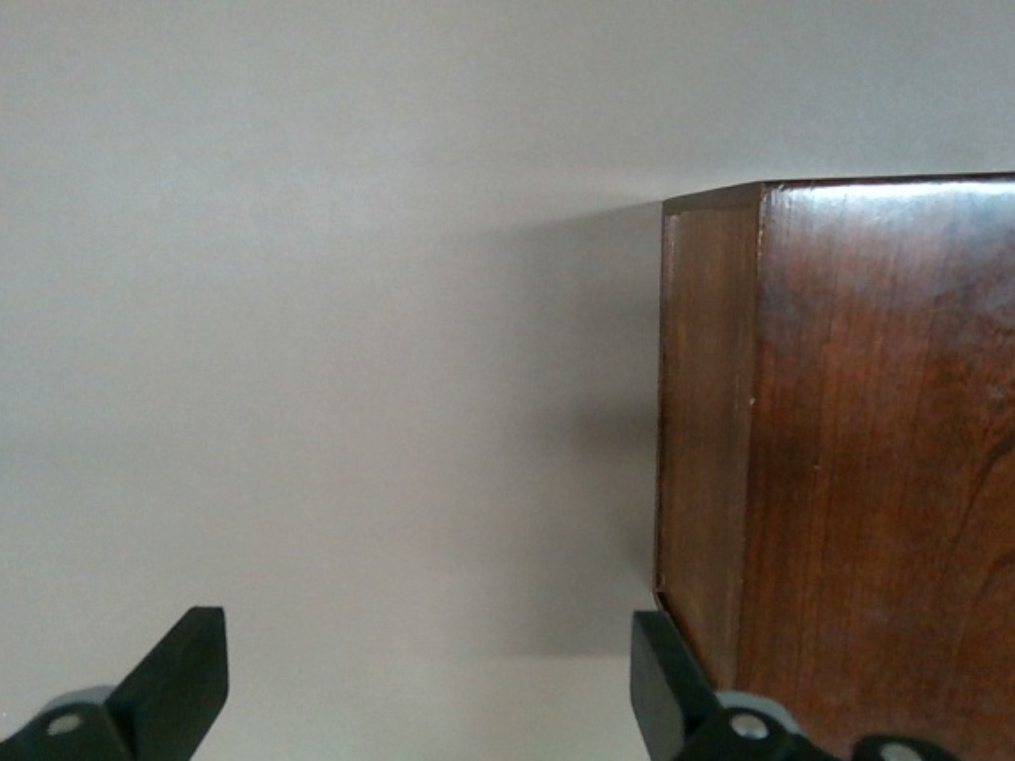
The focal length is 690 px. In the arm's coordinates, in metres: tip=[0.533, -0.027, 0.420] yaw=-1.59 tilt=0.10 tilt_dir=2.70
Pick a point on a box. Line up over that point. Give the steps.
Box: at (859, 466)
Where the gripper would land: (479, 369)
Gap right in the image ~ 0.216 m
Gap up in the image ~ -0.025 m
Image right, in the arm's axes = (cos(yaw), sin(yaw)) = (cos(-1.59), sin(-1.59)) = (-0.019, -1.000)
Image up, in the arm's axes = (-sin(yaw), cos(yaw)) = (1.000, -0.019)
Move = gap right * image right + gap up * image up = 0.216 * (-0.019, -1.000) + (-0.025) * (1.000, -0.019) = (-0.029, -0.216) m
Target = tip + move = (0.533, -0.027) + (-0.029, -0.216) = (0.504, -0.243) m
Distance to move = sqrt((-0.029)**2 + (-0.216)**2) = 0.218 m
Lined up already (within 0.02 m)? 0.218 >= 0.02, so no
